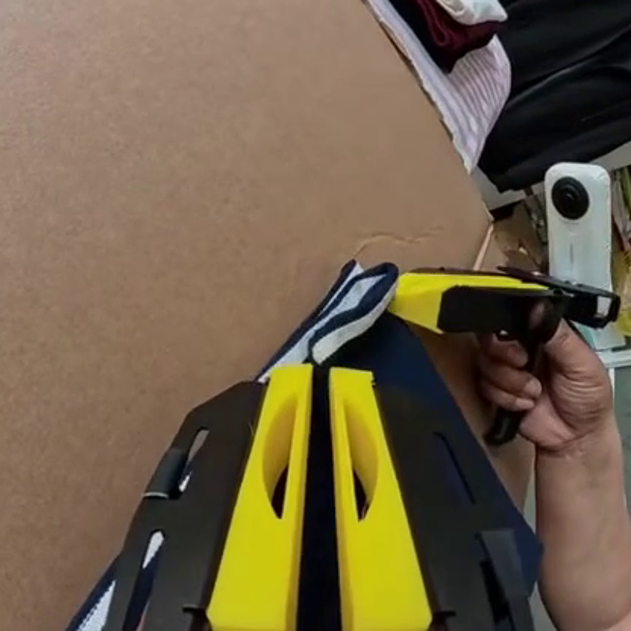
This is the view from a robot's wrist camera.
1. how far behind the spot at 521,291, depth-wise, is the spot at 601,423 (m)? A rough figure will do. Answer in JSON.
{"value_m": 0.05}
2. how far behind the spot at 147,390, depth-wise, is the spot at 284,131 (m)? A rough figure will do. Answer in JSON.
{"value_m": 0.11}
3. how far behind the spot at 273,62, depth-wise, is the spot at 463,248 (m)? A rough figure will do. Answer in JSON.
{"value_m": 0.16}
